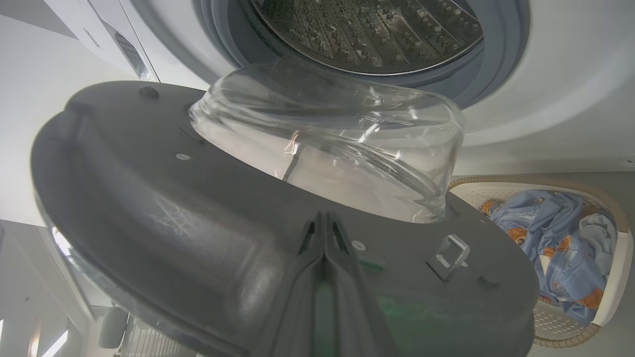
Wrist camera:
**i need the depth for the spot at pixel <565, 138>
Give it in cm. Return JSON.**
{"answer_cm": 27.9}

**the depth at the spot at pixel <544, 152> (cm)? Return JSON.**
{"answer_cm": 32.6}

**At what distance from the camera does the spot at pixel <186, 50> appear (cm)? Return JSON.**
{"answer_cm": 30.8}

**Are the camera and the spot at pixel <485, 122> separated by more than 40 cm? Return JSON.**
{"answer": false}

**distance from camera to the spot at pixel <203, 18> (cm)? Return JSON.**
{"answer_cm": 25.1}

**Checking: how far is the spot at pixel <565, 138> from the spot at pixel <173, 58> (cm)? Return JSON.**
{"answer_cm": 51.2}

